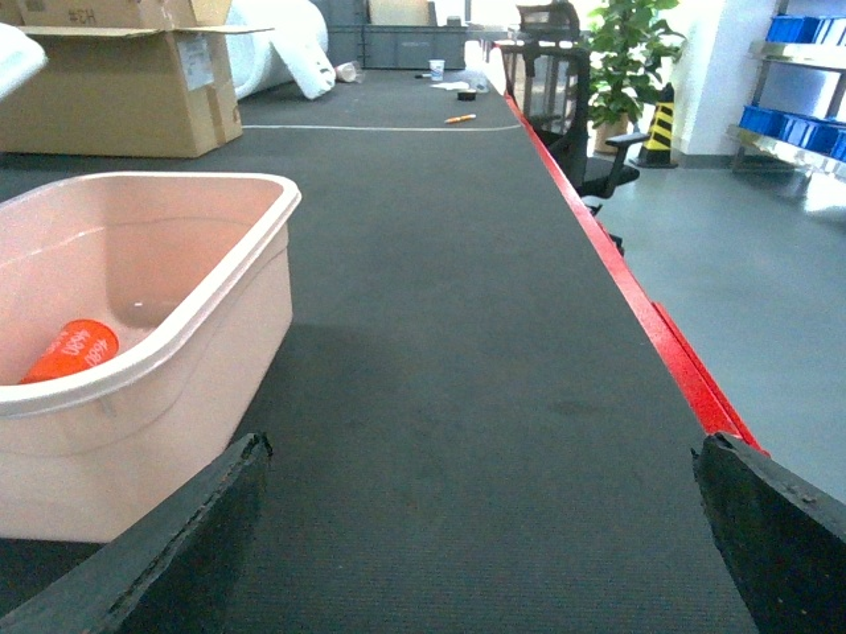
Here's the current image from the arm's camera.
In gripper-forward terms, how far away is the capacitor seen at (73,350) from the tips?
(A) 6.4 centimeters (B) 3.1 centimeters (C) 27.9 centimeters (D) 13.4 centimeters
(C) 27.9 centimeters
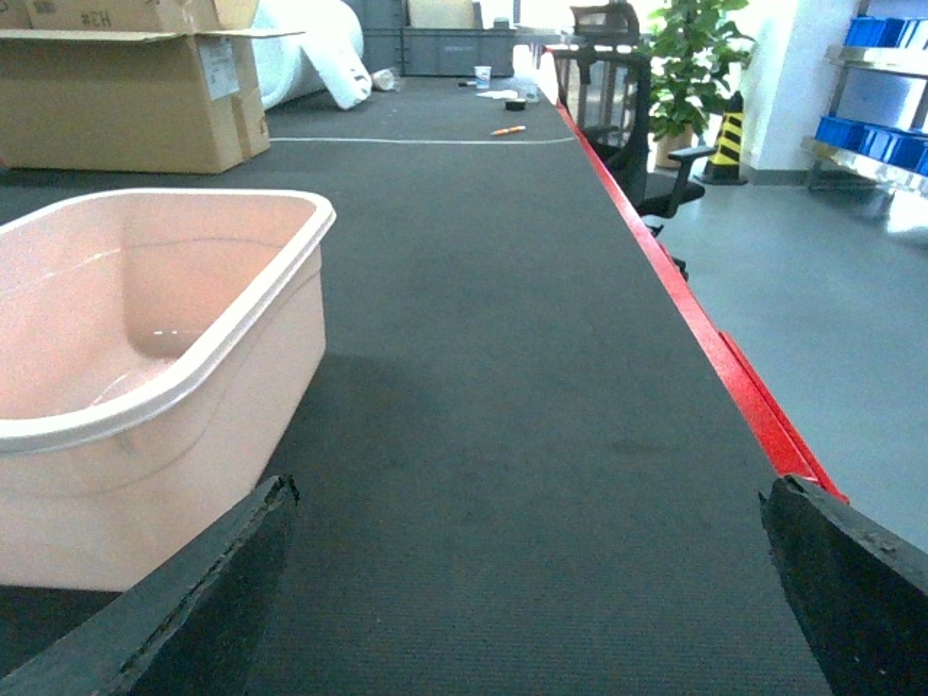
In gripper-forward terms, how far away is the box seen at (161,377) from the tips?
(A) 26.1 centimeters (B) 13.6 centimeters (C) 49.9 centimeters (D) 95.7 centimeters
(B) 13.6 centimeters
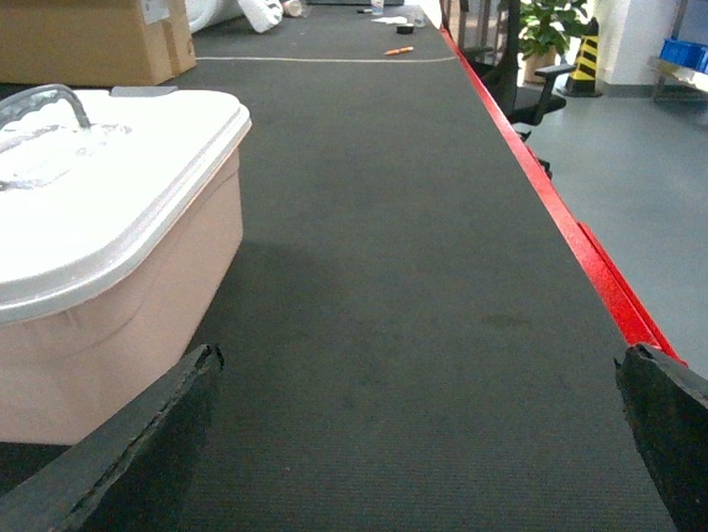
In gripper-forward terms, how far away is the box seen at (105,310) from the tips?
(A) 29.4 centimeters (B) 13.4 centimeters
(B) 13.4 centimeters
